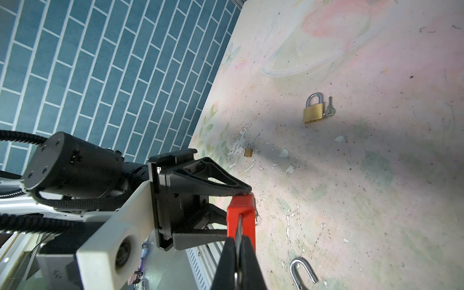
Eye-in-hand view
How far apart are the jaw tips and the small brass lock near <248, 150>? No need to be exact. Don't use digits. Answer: thirty-two centimetres
